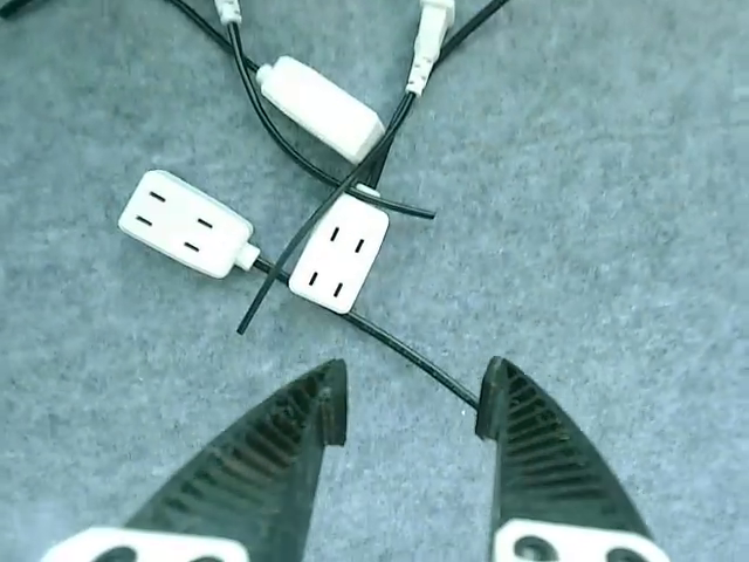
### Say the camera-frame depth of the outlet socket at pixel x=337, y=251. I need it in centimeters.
23.7 cm

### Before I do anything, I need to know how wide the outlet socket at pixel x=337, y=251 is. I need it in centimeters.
3.0 cm

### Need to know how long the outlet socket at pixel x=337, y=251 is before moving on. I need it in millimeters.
50 mm

